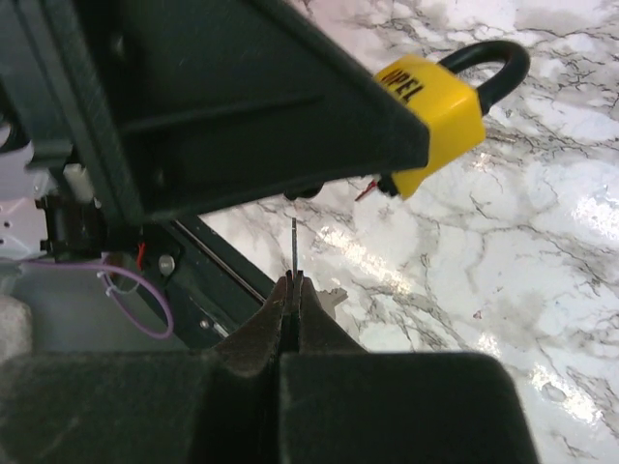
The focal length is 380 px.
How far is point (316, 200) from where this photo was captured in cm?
42.6

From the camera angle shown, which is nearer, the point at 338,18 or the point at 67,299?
the point at 338,18

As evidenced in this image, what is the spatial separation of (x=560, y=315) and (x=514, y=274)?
0.049 m

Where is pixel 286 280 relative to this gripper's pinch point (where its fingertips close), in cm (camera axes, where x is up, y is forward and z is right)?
(0.3, -1.2, -0.3)

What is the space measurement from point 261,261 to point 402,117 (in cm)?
37.8

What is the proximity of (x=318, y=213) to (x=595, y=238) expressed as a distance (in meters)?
0.255

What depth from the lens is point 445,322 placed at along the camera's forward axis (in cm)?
36.4

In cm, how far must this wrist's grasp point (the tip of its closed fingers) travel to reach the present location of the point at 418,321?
26.1

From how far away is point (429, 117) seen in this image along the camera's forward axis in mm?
110

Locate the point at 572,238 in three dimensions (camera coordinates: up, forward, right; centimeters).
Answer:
(-0.4, 31.4, 21.7)

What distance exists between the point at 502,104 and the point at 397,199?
0.410ft

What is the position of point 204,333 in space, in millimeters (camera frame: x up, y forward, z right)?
(-134, 506, -144)

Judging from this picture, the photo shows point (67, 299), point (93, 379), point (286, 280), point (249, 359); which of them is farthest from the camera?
point (67, 299)

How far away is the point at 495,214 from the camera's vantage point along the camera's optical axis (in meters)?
0.341

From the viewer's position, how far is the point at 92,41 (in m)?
0.073

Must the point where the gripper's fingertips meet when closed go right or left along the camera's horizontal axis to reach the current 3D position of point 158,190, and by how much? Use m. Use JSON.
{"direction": "left", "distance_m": 0.033}

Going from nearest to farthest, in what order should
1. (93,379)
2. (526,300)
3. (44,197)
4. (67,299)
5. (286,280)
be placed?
(93,379)
(286,280)
(526,300)
(44,197)
(67,299)

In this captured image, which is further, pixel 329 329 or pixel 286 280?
pixel 286 280

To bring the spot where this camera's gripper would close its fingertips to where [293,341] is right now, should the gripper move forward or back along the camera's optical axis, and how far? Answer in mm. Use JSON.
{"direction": "back", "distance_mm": 64}

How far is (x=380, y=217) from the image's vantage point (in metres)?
0.392

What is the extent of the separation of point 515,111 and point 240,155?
1.039 feet

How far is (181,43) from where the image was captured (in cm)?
8.5

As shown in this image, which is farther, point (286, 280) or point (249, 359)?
point (286, 280)

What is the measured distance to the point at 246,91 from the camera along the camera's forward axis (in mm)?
92

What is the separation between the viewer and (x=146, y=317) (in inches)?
22.06

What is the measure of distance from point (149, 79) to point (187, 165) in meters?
0.022

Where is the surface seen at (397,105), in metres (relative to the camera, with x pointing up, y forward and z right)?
(0.034, 0.100, 0.022)
